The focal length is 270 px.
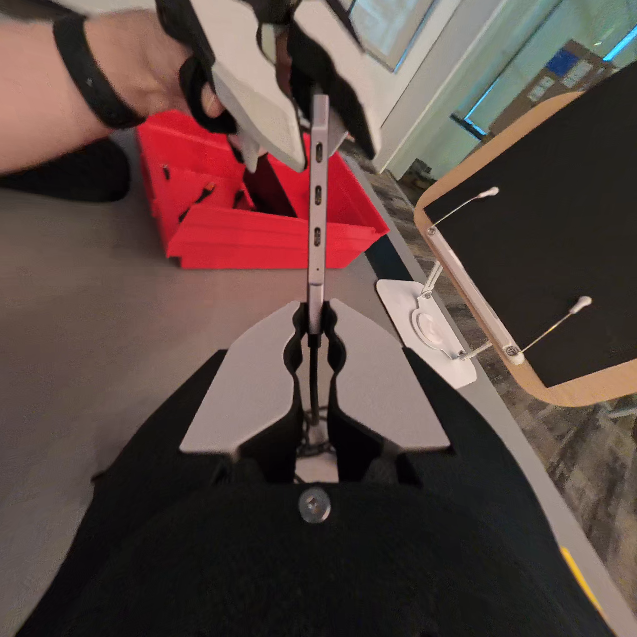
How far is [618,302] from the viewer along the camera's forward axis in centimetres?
27.9

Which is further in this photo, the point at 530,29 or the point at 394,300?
the point at 530,29

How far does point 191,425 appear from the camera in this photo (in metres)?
0.069

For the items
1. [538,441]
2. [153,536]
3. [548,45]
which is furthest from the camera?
[548,45]

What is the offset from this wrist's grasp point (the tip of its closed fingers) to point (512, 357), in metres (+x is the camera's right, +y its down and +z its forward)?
(0.228, 0.052, 0.167)

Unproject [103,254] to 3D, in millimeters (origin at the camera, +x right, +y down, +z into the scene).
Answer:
(-222, -66, 275)

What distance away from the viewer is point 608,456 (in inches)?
88.72

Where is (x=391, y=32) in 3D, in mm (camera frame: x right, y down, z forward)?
(674, -2632, 2461)

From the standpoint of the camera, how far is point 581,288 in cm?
29.6

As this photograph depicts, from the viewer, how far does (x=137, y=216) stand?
0.319 meters

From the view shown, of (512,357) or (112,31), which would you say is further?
(512,357)

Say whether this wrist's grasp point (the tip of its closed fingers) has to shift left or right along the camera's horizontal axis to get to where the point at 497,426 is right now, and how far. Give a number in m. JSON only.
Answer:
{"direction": "right", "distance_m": 0.308}

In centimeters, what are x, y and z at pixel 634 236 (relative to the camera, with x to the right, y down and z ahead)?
(33.2, -8.6, 28.1)

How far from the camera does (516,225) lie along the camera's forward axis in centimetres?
33.9

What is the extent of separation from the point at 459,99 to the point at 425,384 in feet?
12.576

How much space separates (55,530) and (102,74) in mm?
300

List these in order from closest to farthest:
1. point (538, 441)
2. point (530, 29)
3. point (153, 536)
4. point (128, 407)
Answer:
1. point (153, 536)
2. point (128, 407)
3. point (538, 441)
4. point (530, 29)

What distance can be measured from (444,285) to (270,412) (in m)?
2.622

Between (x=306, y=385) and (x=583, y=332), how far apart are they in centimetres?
31.0

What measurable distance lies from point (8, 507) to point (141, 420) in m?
0.079

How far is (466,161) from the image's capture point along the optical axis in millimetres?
387

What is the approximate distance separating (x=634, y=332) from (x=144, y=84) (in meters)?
0.481

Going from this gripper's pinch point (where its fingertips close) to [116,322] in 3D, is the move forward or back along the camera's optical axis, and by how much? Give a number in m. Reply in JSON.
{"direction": "forward", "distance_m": 0.103}

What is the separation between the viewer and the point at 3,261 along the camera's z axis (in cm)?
22.9

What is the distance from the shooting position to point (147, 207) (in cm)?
33.3

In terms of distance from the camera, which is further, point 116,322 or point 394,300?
point 394,300

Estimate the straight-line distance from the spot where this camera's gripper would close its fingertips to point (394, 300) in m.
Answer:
0.381
